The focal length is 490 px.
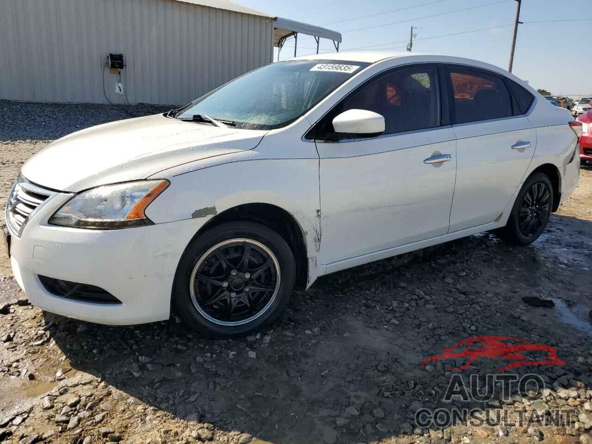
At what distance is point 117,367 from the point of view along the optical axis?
2619 mm

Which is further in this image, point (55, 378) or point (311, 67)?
point (311, 67)

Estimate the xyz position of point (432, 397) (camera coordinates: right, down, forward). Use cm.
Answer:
(70, 90, 250)

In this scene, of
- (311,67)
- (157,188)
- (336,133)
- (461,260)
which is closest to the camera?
(157,188)

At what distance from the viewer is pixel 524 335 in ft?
10.4

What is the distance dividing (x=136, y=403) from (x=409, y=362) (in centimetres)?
149

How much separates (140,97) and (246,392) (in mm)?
15067

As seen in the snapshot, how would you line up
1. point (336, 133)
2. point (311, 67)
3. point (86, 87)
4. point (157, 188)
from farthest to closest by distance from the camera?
point (86, 87)
point (311, 67)
point (336, 133)
point (157, 188)

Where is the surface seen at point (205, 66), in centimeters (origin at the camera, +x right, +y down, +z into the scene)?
(-310, -530, 1662)

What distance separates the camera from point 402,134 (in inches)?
134

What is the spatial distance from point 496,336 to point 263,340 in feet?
4.92

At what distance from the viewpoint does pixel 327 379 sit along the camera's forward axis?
2.62 m

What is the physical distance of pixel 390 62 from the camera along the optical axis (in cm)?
351

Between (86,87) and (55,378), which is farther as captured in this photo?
(86,87)

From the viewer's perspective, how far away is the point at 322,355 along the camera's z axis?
283cm

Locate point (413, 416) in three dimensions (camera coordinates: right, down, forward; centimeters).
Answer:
(57, 94, 237)

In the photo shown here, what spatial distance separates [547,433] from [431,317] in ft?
3.74

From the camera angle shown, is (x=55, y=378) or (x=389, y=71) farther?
(x=389, y=71)

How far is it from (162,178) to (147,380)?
1053 millimetres

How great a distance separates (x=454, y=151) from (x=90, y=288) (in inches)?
105

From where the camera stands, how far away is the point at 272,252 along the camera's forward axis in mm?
2902

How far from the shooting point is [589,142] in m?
9.57

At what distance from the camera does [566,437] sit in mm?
2289
